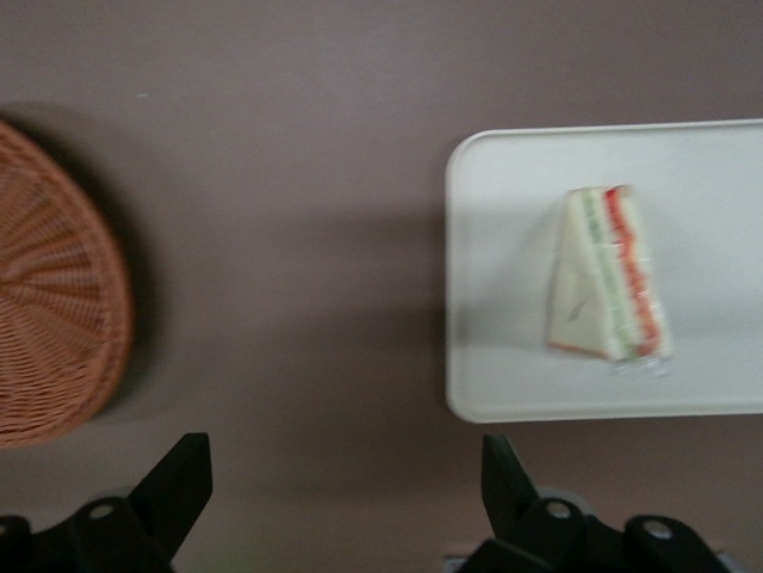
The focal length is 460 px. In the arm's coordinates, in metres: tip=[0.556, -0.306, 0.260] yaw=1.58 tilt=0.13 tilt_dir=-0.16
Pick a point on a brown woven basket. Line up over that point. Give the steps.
Brown woven basket: pixel (64, 287)
Spot straight below the gripper: (375, 268)
Offset right in the picture ≈ -0.270 m
Offset up in the picture ≈ -0.013 m
Picture right, in the arm's axes = (cos(yaw), sin(yaw)) = (cos(1.58), sin(1.58)) = (-0.009, 1.000)
Picture up, in the arm's axes = (-sin(yaw), cos(yaw)) = (-1.000, -0.009)
Move = offset right * picture right + offset up * picture up = -0.270 * (-0.009, 1.000) + (-0.013) * (-1.000, -0.009) = (0.015, -0.270) m
New position = tip + move = (0.556, -0.306) + (0.015, -0.270) = (0.571, -0.576) m
Length of the move = sqrt(0.015^2 + (-0.270)^2) = 0.270 m
Lined up before moving (within 0.02 m)? 0.270 >= 0.02, so no
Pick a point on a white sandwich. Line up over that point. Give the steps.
White sandwich: pixel (605, 307)
Spot straight below the gripper: (375, 268)
Offset right in the picture ≈ 0.161 m
Offset up in the picture ≈ -0.006 m
Picture right, in the arm's axes = (cos(yaw), sin(yaw)) = (cos(1.58), sin(1.58)) = (-0.009, 1.000)
Picture up, in the arm's axes = (-sin(yaw), cos(yaw)) = (-1.000, -0.009)
Move = offset right * picture right + offset up * picture up = 0.161 * (-0.009, 1.000) + (-0.006) * (-1.000, -0.009) = (0.005, 0.161) m
New position = tip + move = (0.556, -0.306) + (0.005, 0.161) = (0.561, -0.145) m
Length of the move = sqrt(0.005^2 + 0.161^2) = 0.161 m
Lined up before moving (within 0.02 m)? 0.161 >= 0.02, so no
